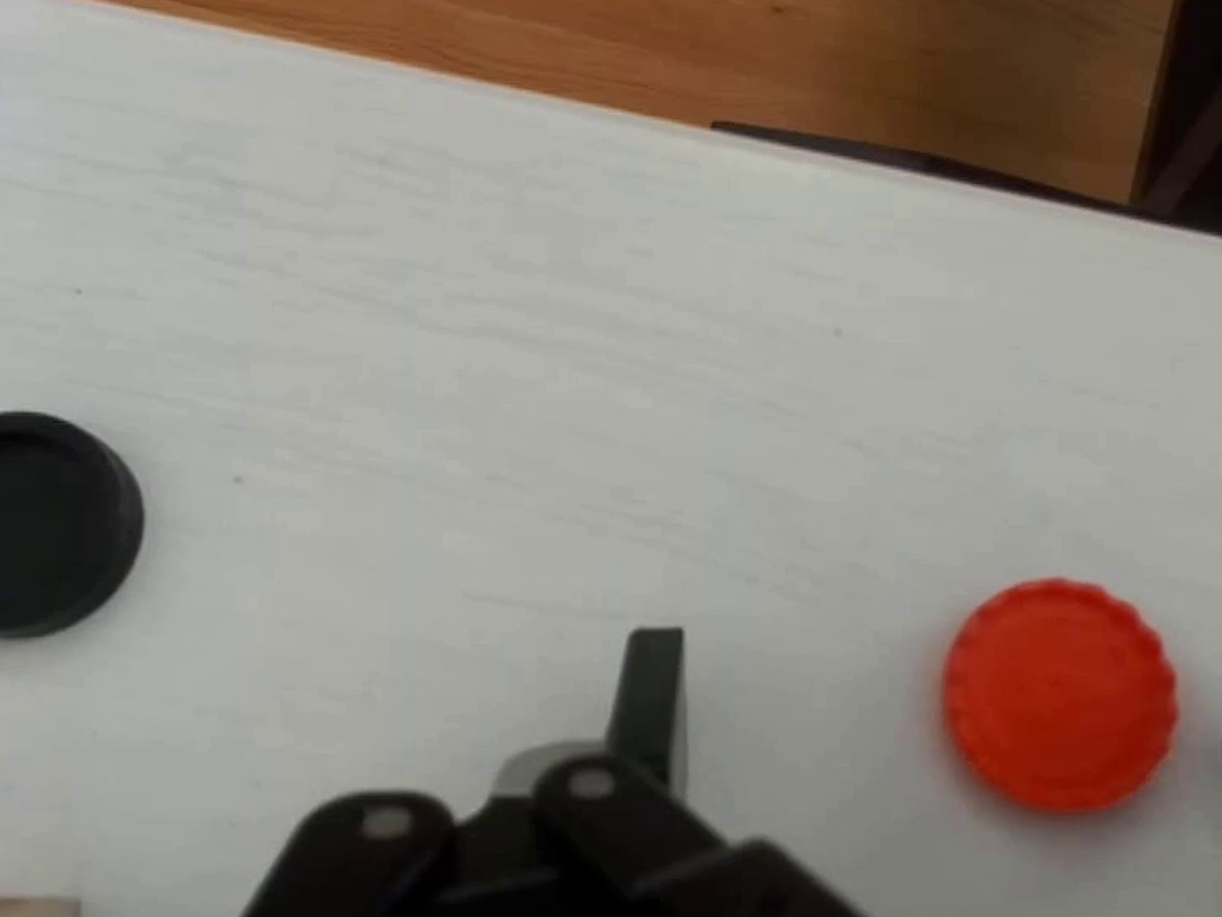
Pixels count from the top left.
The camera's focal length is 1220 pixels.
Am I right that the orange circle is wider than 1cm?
yes

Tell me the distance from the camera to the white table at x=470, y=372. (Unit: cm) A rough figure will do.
roughly 18cm

